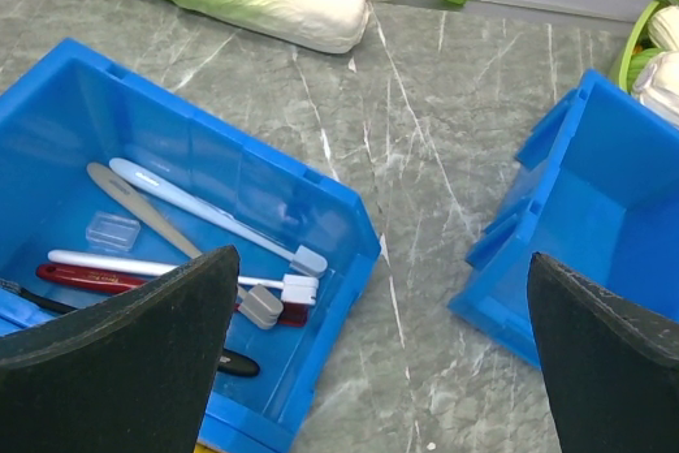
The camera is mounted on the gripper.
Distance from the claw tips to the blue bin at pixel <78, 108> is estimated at 28.8 centimeters.
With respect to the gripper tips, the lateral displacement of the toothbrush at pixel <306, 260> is 6.9 centimeters to the left.
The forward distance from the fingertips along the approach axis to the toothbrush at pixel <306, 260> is 13.2 centimeters.
